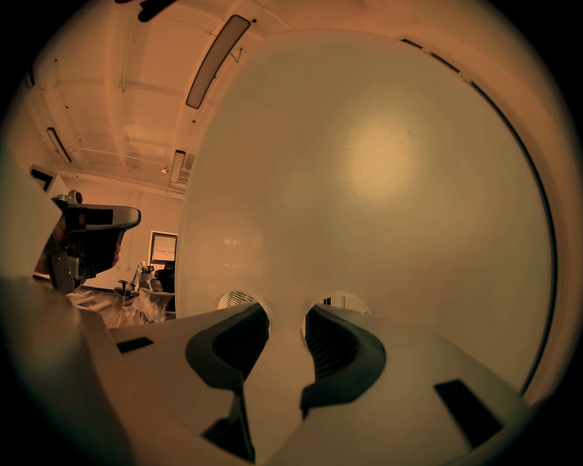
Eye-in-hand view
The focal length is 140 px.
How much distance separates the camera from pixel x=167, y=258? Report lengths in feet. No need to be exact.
10 ft
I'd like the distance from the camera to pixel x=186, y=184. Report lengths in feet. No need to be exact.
10 ft
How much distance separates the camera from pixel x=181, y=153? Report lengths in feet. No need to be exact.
6 ft
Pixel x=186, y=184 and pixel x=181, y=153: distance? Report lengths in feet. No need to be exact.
5 ft
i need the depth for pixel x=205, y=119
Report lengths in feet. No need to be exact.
6 ft
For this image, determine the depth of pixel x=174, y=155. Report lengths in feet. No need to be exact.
6 ft
